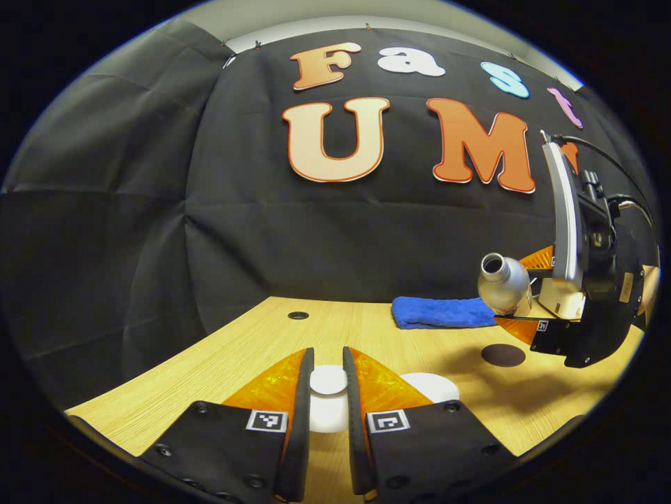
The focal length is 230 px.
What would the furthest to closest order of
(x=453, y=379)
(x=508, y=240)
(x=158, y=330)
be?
(x=508, y=240) → (x=158, y=330) → (x=453, y=379)

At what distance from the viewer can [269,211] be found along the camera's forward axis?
63.3 cm

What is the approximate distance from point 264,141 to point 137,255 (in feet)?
1.734

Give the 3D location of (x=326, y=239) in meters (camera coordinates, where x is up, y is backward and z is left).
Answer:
(0.042, -0.644, 0.027)

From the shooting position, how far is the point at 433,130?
508 mm

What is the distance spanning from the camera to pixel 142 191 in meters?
0.392

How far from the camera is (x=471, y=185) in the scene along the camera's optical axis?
0.522 meters

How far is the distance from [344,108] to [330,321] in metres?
0.697

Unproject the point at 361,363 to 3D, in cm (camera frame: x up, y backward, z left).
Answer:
(-7.4, -11.6, -1.6)

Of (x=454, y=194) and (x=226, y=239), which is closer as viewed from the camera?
(x=454, y=194)

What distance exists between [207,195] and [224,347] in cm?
51.4

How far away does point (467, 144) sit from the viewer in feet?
1.598

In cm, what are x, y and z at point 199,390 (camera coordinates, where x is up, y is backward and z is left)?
(-21.2, -20.4, 18.1)

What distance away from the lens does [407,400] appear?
0.075 m

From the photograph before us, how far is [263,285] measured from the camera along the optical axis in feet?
2.220

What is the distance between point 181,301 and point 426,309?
0.708 meters

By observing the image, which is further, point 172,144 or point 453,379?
point 172,144

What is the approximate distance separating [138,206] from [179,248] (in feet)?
0.695

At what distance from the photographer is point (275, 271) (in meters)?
0.662

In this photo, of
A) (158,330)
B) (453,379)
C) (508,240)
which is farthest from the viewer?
(508,240)

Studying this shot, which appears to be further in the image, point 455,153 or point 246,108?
point 246,108

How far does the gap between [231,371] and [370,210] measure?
541 mm

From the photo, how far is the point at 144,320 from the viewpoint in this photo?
1.289 feet
